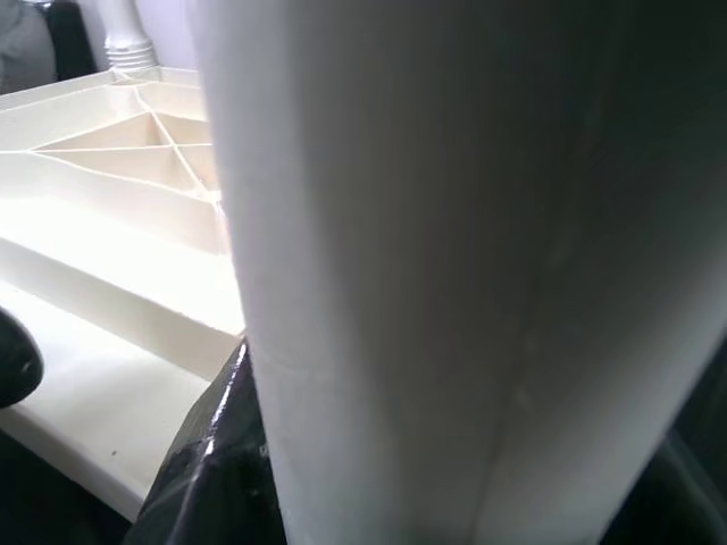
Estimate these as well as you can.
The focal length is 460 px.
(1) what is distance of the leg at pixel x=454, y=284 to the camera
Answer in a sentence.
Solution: The leg at pixel x=454, y=284 sits about 0.050 m away.
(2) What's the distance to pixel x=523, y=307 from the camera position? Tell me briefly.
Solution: About 0.050 m from the camera.
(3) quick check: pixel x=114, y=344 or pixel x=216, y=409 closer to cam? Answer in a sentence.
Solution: The closer one is pixel x=216, y=409.
